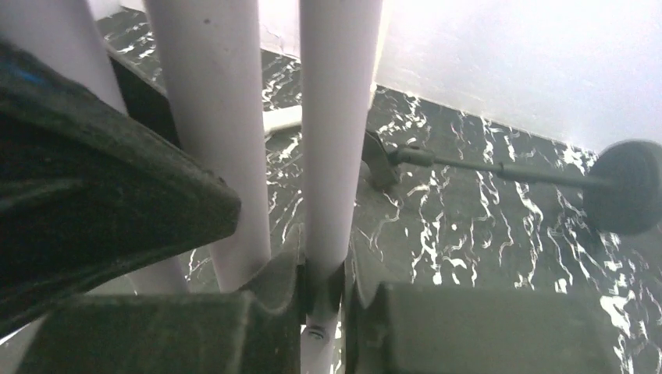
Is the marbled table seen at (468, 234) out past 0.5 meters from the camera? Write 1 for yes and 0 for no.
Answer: 0
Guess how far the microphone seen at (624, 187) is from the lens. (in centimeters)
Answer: 37.0
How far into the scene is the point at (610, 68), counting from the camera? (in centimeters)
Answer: 45.5
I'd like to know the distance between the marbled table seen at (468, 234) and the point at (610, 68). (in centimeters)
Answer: 31.8
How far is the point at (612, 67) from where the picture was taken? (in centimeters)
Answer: 45.3
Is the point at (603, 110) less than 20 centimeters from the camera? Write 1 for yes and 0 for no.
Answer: 0
